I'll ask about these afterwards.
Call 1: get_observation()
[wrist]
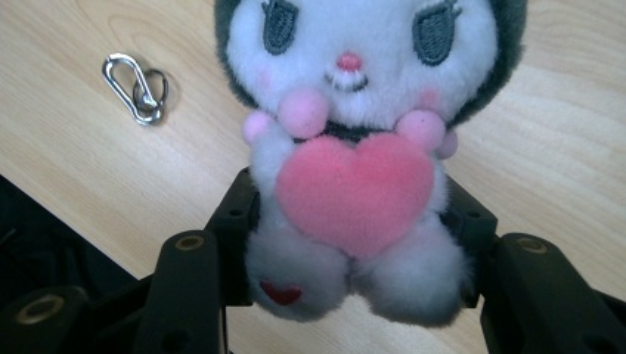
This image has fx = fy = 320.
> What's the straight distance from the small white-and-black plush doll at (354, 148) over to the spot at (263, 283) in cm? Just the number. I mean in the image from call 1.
3.7
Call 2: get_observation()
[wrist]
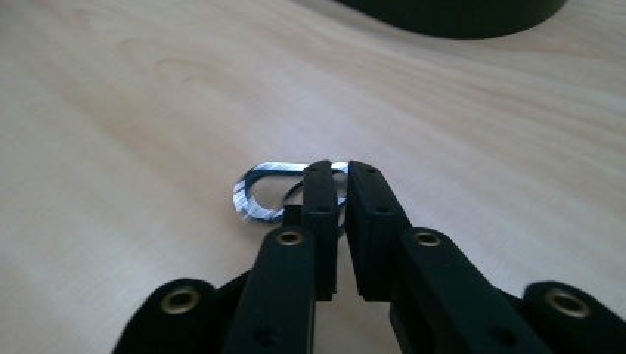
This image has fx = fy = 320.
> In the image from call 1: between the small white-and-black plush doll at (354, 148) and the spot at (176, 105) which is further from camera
spot at (176, 105)
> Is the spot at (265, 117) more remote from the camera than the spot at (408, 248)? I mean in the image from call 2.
yes
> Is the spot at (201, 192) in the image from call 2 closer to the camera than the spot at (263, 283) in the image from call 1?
no
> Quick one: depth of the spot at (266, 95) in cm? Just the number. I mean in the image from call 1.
7.6
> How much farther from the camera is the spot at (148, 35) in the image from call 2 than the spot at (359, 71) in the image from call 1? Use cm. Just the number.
11.2
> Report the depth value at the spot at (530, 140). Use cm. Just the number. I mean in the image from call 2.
14.0
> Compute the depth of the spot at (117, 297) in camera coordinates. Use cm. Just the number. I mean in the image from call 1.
6.5
